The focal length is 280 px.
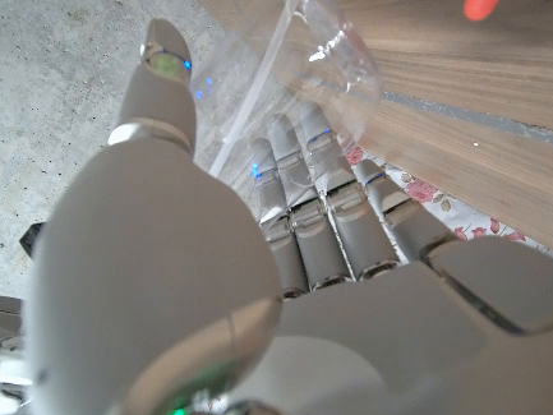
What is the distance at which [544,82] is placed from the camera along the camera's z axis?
7.13 inches

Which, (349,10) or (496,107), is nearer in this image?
(496,107)

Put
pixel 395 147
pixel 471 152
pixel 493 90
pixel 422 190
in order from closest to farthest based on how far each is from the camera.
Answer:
1. pixel 493 90
2. pixel 471 152
3. pixel 395 147
4. pixel 422 190

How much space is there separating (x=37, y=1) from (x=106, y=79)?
0.507 ft

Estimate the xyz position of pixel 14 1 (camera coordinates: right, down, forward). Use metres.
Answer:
(-0.490, -0.353, 0.530)

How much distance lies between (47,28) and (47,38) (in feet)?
0.056

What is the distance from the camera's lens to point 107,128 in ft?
2.226

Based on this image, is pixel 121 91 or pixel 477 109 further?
pixel 121 91

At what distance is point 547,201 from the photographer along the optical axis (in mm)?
294

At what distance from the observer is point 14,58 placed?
562 millimetres

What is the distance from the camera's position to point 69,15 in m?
0.569

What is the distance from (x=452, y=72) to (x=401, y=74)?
6.5 cm

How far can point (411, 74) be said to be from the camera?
28.1 cm

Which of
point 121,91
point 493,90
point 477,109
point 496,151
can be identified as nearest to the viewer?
point 493,90

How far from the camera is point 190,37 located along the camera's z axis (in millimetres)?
667

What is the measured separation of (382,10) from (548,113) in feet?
0.446

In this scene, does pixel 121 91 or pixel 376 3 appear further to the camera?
pixel 121 91

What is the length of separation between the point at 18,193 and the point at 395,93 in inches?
32.52

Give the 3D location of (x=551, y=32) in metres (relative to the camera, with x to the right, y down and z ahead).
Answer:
(0.143, -0.083, 0.154)

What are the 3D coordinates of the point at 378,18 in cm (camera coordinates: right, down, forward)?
(8.5, -14.5, 24.5)

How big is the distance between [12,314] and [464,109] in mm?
426

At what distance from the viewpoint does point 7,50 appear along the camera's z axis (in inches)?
21.79

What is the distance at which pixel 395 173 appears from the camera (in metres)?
0.626
